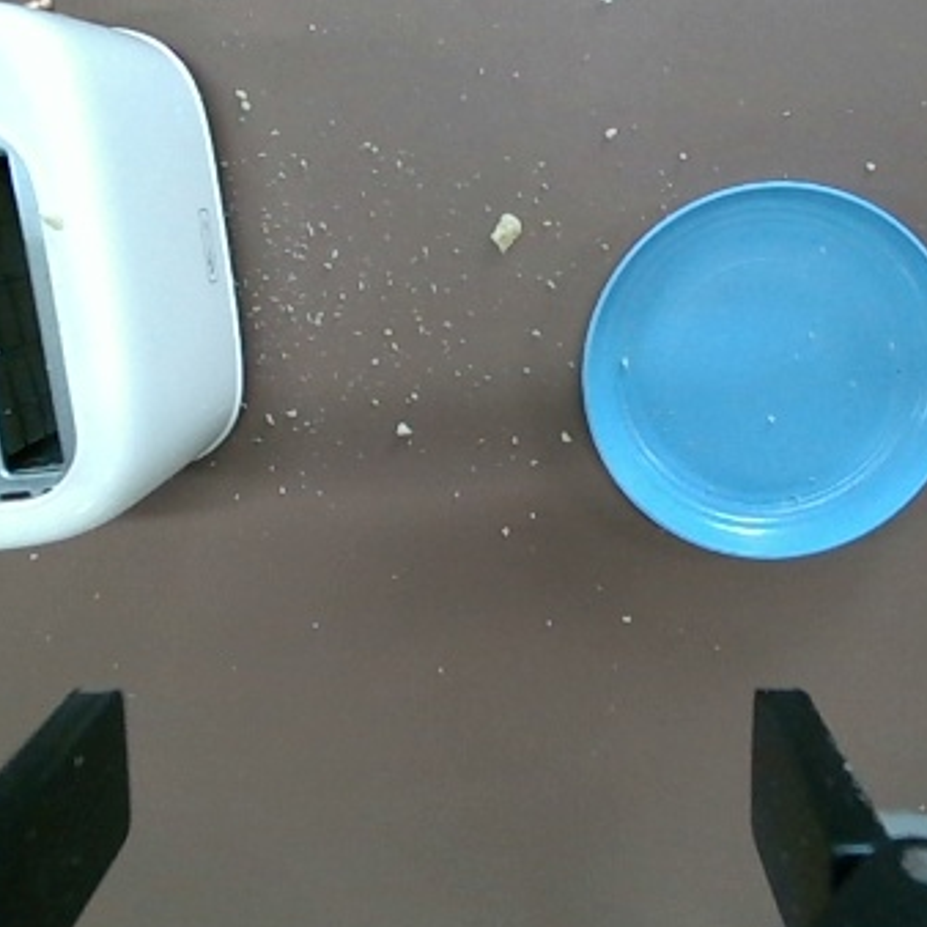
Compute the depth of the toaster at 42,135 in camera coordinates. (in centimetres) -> 40.6 cm
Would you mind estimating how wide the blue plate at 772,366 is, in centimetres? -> 19.8 cm
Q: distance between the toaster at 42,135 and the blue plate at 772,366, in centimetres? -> 36.8 cm
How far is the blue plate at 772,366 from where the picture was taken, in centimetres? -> 56.3 cm
